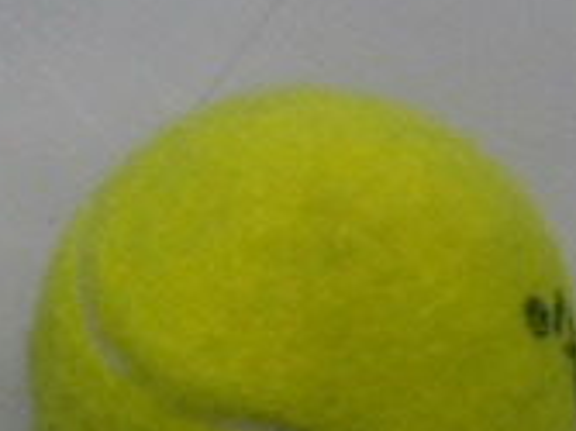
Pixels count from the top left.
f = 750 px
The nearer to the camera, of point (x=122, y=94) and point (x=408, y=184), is point (x=408, y=184).
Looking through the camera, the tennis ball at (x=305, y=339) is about 65 mm away.
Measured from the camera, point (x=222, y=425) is 65 mm away.
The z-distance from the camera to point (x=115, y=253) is 73 mm.
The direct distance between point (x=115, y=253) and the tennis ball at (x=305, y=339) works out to 21 mm.
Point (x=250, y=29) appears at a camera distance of 181 mm.
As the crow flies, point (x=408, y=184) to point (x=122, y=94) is 110 mm.
